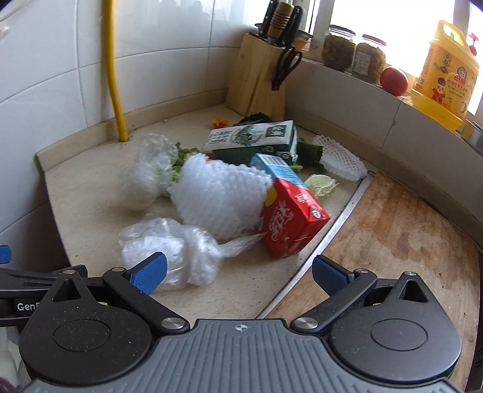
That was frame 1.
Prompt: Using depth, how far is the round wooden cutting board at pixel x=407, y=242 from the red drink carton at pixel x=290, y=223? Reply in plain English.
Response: approx 211 mm

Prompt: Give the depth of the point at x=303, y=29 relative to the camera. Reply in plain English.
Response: Depth: 542 mm.

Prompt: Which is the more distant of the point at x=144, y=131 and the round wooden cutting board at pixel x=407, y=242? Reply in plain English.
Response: The point at x=144, y=131, by depth.

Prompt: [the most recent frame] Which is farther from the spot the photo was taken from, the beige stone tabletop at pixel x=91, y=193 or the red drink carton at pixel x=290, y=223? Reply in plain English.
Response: The beige stone tabletop, by depth.

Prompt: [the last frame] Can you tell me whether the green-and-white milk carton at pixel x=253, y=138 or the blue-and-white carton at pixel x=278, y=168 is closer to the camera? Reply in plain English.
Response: the blue-and-white carton

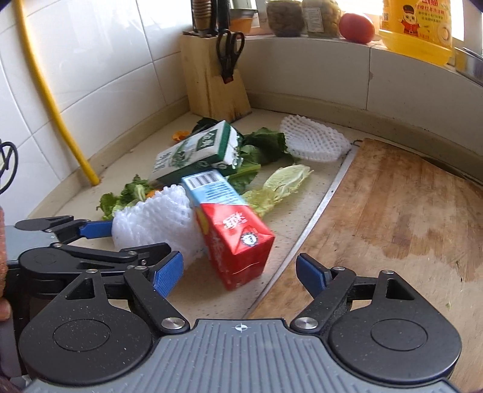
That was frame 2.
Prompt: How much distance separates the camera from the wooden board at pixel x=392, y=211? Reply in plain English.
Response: That's 226 mm.

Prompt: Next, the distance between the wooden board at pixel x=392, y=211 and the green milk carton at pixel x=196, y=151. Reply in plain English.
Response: Looks like 244 mm.

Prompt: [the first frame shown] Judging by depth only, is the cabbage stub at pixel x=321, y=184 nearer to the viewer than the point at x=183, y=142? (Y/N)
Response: Y

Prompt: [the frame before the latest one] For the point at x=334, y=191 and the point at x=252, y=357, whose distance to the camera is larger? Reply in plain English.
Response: The point at x=334, y=191, it's more distant.

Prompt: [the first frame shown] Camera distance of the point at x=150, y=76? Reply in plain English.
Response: 419 mm.

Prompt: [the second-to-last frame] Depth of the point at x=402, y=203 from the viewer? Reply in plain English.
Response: That's 338 mm.

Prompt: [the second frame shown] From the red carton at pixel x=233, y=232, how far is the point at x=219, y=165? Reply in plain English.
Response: 90 mm or so.

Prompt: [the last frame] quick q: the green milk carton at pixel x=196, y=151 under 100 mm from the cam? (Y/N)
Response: N

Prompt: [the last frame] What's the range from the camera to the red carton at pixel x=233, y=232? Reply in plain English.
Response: The camera is 187 mm from the red carton at pixel x=233, y=232.

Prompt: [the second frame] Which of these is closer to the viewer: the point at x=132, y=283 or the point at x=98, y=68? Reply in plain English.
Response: The point at x=132, y=283, by the look of it.

